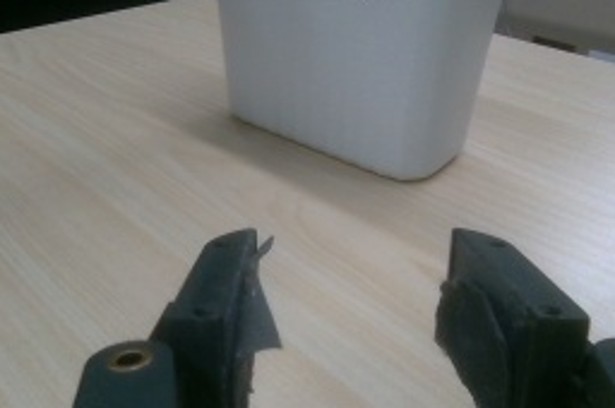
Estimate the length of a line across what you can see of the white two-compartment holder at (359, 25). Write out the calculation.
Physical size ~ 14.2 cm
Edge pixels: (227, 63), (481, 63)
Size in the image = 481 - 227 = 254 px
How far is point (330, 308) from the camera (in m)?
0.203
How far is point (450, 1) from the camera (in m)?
0.217
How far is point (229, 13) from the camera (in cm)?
28.5
